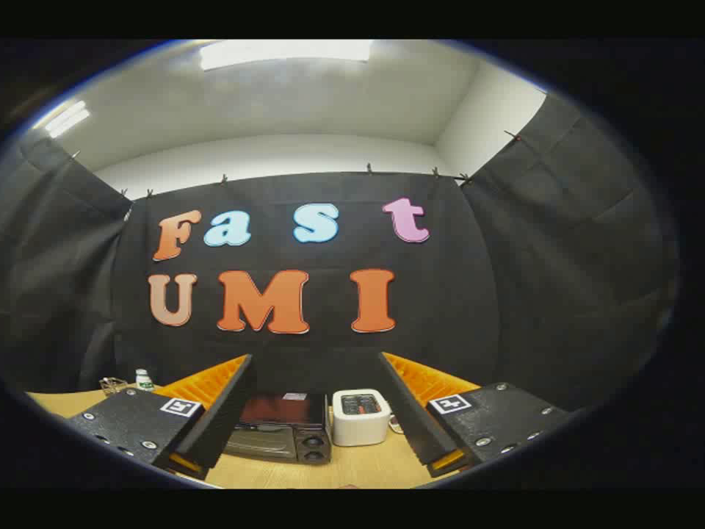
How much farther point column 377, row 129 is than point column 248, row 194 from the camera: 43.1 inches.
In the comparison between point column 266, row 379 and point column 217, row 123, the closer to the camera is point column 266, row 379.
As far as I can tell, point column 479, row 336 is 34.0 inches from the camera.
Point column 154, row 365 lies at roughly 28.4 inches from the camera.
